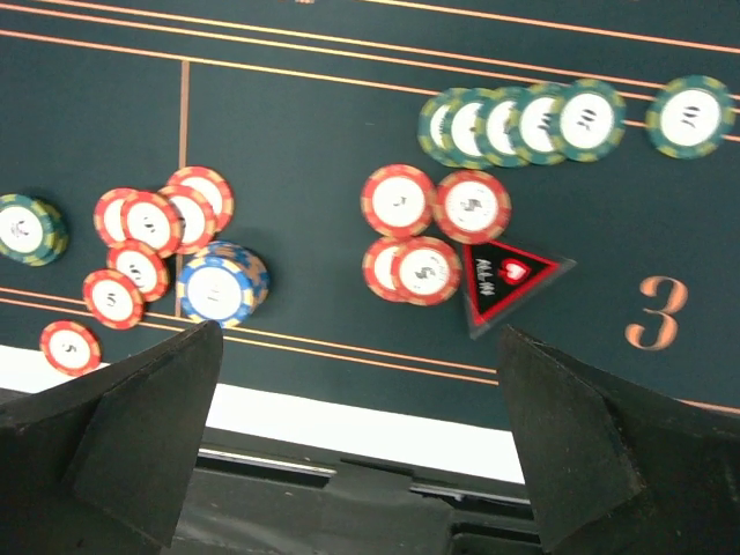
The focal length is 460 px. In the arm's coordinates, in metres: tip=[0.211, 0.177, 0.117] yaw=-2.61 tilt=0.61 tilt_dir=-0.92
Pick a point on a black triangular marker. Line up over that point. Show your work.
Black triangular marker: pixel (504, 274)
Going straight down, the gripper lands at: (379, 257)
Offset right in the picture ≈ 0.070 m
Offset up in the picture ≈ -0.007 m
Picture right, in the arm's axes = (cos(yaw), sin(yaw)) = (cos(-2.61), sin(-2.61)) = (-0.862, -0.507)
Picture up, in the arm's axes = (-sin(yaw), cos(yaw)) = (0.507, -0.862)
Move = offset right × picture right + offset up × picture up = 0.070 × (-0.862, -0.507) + (-0.007) × (0.507, -0.862) = (-0.064, -0.029) m
Target = tip + move = (0.211, 0.177) + (-0.064, -0.029) = (0.147, 0.148) m
Length of the move = √((-0.064)² + (-0.029)²) = 0.070 m
Lined up already (within 0.02 m)? 0.070 ≥ 0.02, so no
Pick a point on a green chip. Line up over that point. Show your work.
Green chip: pixel (689, 118)
Going straight down, the gripper lands at: (379, 257)
Offset right in the picture ≈ 0.157 m
Offset up in the picture ≈ 0.076 m
Picture right, in the arm's axes = (cos(yaw), sin(yaw)) = (cos(-2.61), sin(-2.61)) = (-0.862, -0.507)
Picture up, in the arm's axes = (-sin(yaw), cos(yaw)) = (0.507, -0.862)
Move = offset right × picture right + offset up × picture up = 0.157 × (-0.862, -0.507) + 0.076 × (0.507, -0.862) = (-0.097, -0.145) m
Target = tip + move = (0.211, 0.177) + (-0.097, -0.145) = (0.114, 0.032) m
Length of the move = √((-0.097)² + (-0.145)²) = 0.174 m
Lined up already (within 0.02 m)? 0.174 ≥ 0.02, so no
